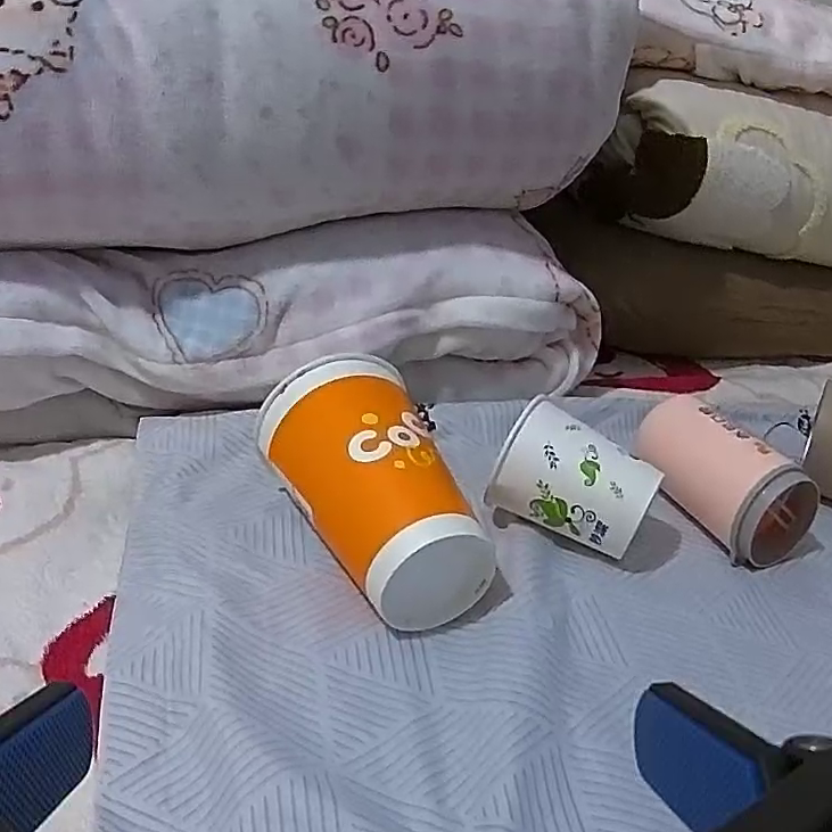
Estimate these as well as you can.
Input: Length of the white leaf-print paper cup at pixel [561, 475] (longest side)?
Output: approximately 3.1 in
Input: Not the length, the width: how wide is the white leaf-print paper cup at pixel [561, 475]?
Output: approximately 2.2 in
Input: Could a parallel gripper set to 2 in close around the orange cup at pixel [340, 428]?
Output: no
